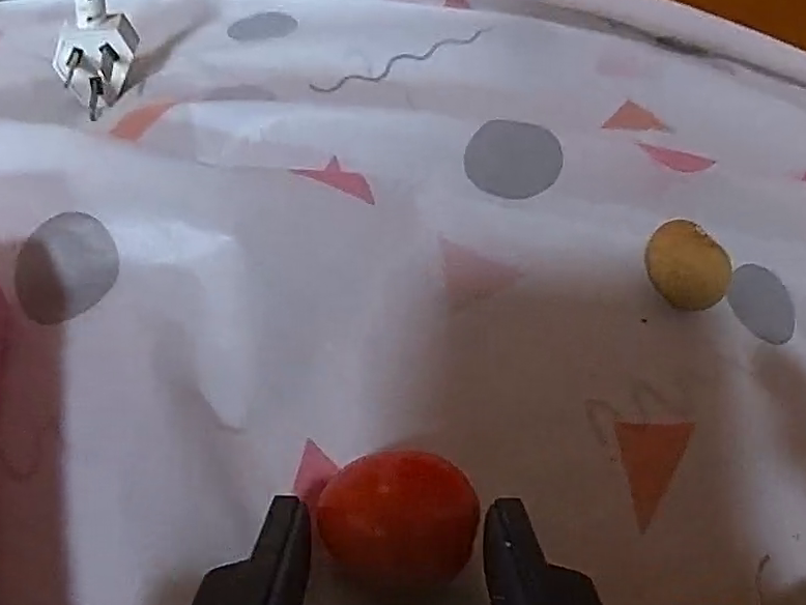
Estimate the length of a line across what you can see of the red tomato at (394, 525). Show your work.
Real size ≈ 2.6 cm
Opposite edges: (392, 588), (398, 450)
Size in pixels = √((398 - 392)² + (588 - 450)²) = 138 px
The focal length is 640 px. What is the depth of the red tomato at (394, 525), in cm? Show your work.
Distance = focal length · real size / size in pixels = 640 · 2.6 / 138 = 12.1 cm
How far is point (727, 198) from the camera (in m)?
0.190
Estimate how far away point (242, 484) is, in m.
0.128
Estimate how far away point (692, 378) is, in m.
0.167
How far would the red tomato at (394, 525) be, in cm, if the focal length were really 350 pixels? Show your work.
Distance = focal length · real size / size in pixels = 350 · 2.6 / 138 = 6.6 cm
